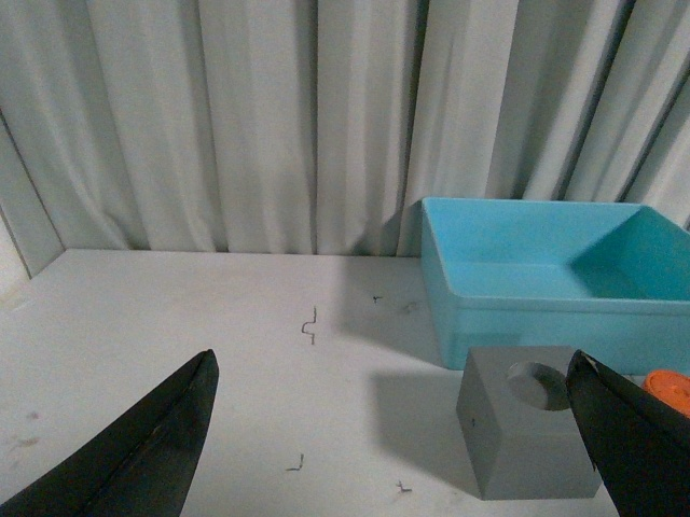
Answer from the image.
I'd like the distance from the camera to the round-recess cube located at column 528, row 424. The depth is 0.300 metres.
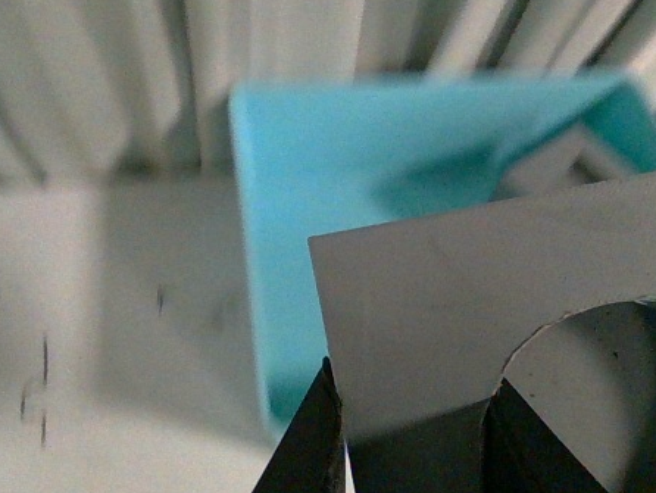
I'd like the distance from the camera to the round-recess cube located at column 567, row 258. The depth is 0.092 metres.
